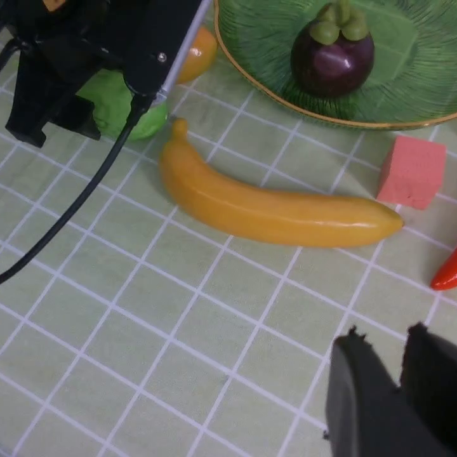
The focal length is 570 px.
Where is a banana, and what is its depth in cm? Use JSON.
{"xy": [269, 216], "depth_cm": 40.1}
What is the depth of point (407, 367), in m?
0.105
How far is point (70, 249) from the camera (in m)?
0.432
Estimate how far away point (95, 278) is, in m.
0.420
